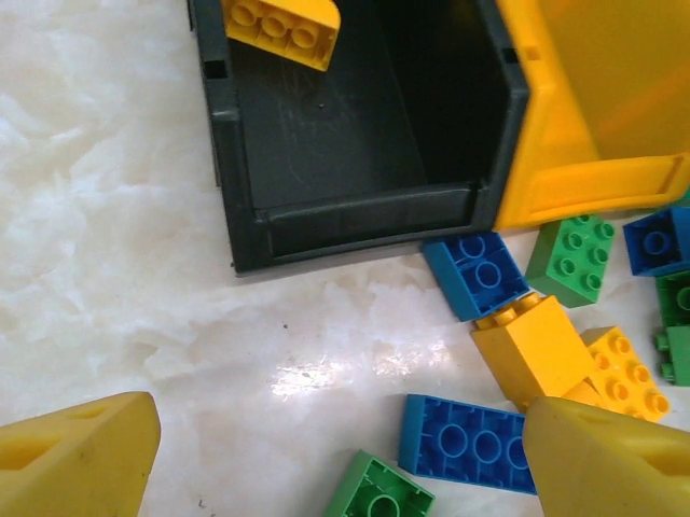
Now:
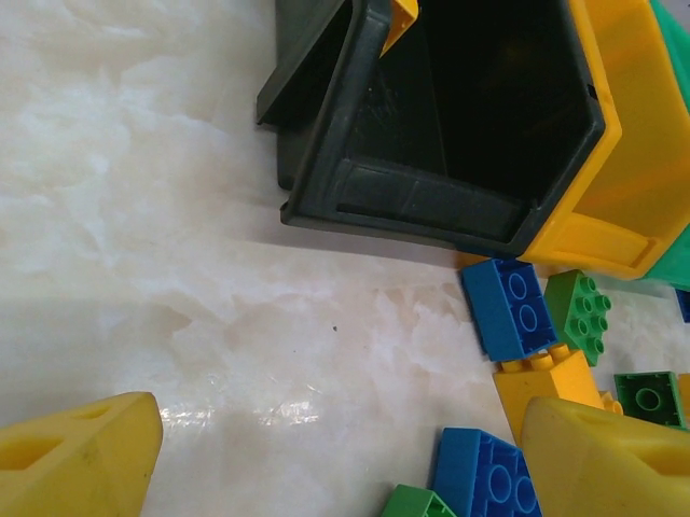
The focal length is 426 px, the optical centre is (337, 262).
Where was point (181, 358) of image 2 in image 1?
[154, 377]
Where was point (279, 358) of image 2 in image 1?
[236, 361]
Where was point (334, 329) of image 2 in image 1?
[285, 326]
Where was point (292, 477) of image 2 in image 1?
[261, 453]
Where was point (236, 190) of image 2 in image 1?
[179, 233]
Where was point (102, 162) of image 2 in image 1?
[70, 245]
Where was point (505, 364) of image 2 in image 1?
[478, 322]
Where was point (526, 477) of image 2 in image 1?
[488, 431]
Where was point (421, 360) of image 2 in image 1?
[380, 336]
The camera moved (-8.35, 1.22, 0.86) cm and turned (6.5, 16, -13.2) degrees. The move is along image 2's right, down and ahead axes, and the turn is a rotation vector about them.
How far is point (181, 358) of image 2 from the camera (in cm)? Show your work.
Match in image 1: (154, 377)
Lens distortion: small
Corrected for the turn = (154, 377) rotated by (-6.5, -16, 13.2) degrees = (-57, 387)
Parallax in x = -57 - 181 = -238 px
Pixels from centre = -57 - 337 = -394 px
Depth = (focal length * move right - pixels from centre * move ahead) / parallax = (426 * (-8.35) - (-394) * 0.86) / (-238) = (-3557.1 - (-338.84)) / (-238) = -3218.26 / (-238) = 13.5 cm
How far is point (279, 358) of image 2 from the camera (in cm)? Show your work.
Match in image 1: (236, 361)
Lens distortion: small
Corrected for the turn = (236, 361) rotated by (-6.5, -16, 13.2) degrees = (62, 384)
Parallax in x = 62 - 279 = -217 px
Pixels from centre = 62 - 337 = -275 px
Depth = (focal length * move right - pixels from centre * move ahead) / parallax = (426 * (-8.35) - (-275) * 0.86) / (-217) = (-3557.1 - (-236.5)) / (-217) = -3320.6 / (-217) = 15.3 cm
